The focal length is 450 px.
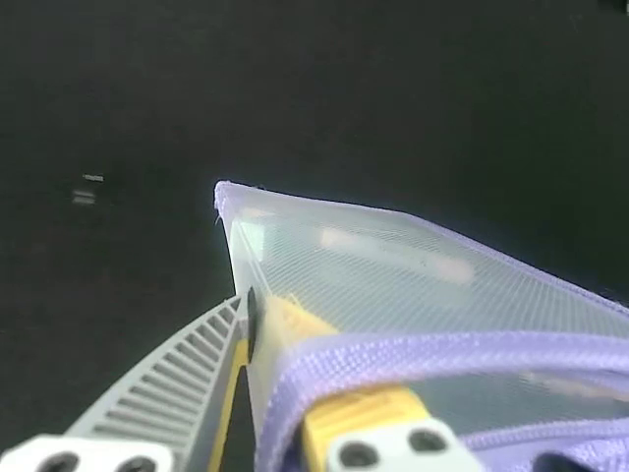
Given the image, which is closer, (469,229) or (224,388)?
(224,388)

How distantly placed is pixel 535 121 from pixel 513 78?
3.5cm

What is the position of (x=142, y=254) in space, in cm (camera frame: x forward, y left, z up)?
(29.2, 10.4, -1.6)

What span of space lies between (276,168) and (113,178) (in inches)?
4.20

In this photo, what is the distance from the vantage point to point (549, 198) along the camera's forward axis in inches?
12.53

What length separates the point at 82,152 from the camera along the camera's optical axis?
29.2 cm

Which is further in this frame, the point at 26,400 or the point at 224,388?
the point at 26,400

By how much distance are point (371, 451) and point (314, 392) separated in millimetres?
18

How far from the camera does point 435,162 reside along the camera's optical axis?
31.2 centimetres

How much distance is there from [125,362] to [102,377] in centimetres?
1.6

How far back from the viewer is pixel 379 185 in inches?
12.13

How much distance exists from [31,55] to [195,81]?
10.6cm

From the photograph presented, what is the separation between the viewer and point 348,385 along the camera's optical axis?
0.090m

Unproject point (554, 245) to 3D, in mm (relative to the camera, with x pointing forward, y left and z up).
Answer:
(317, -177, -11)

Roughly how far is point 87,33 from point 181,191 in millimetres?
121

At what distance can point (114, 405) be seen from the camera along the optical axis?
0.087 meters

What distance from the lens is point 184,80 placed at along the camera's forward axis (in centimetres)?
30.1

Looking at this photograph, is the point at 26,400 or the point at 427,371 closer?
the point at 427,371

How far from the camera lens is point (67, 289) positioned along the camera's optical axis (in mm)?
286

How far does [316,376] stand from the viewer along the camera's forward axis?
3.54 inches

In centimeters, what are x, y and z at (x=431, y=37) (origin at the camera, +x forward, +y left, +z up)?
(31.9, -9.1, 13.6)
